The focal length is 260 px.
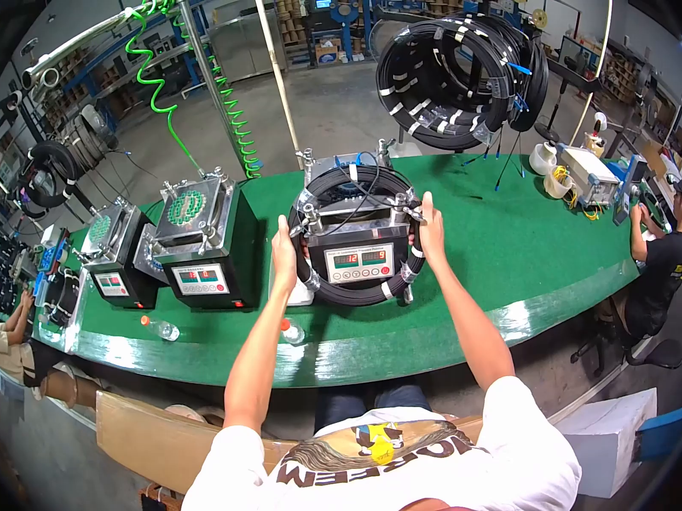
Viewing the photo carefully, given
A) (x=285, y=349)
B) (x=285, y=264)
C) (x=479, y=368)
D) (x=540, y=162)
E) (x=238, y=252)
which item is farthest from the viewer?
(x=540, y=162)

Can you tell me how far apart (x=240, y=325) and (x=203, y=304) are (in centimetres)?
12.4

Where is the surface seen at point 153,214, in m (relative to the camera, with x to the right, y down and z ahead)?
(-0.803, -0.163, 0.907)

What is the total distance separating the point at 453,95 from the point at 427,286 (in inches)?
23.10

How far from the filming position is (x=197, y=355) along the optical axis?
0.646 m

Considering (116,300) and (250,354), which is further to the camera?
(116,300)

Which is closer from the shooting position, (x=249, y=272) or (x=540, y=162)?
(x=249, y=272)

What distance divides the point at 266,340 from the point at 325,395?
403 mm

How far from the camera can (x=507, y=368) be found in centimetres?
34.4

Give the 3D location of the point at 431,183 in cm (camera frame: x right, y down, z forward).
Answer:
(32.6, -25.4, 87.2)

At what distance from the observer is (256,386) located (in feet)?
1.255

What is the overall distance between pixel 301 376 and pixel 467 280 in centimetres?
51.0

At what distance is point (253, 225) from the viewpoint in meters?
0.788

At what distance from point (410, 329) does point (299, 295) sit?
302mm

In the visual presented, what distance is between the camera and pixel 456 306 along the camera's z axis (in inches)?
17.18

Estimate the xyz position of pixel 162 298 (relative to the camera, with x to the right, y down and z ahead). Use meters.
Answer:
(-0.608, 0.159, 0.736)

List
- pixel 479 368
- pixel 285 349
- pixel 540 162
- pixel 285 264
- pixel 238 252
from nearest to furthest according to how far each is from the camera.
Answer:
pixel 479 368 → pixel 285 264 → pixel 285 349 → pixel 238 252 → pixel 540 162

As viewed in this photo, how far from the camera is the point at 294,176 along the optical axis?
37.26 inches

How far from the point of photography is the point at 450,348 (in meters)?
0.600

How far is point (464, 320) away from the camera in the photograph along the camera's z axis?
414 mm

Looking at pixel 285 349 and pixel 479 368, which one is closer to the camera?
pixel 479 368

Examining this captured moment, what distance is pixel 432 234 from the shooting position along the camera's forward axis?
1.611 feet

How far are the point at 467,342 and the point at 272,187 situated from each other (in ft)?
2.654
